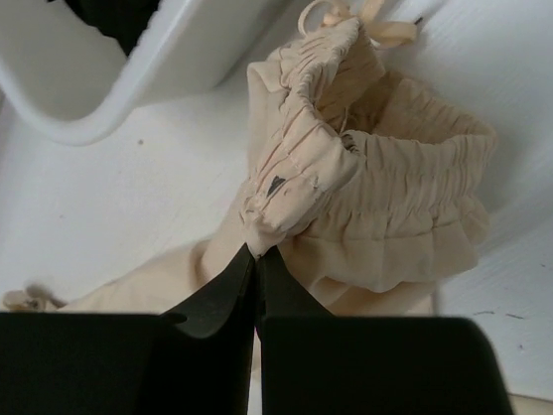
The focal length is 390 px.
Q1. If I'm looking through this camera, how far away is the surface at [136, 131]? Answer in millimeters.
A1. around 426 mm

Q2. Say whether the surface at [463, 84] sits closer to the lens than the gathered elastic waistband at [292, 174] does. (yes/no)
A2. no

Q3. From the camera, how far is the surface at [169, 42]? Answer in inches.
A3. around 7.8 in

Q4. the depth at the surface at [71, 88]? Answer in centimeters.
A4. around 29.9 cm

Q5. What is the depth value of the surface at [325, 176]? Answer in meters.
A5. around 0.132 m

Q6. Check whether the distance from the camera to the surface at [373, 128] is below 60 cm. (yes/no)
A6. yes

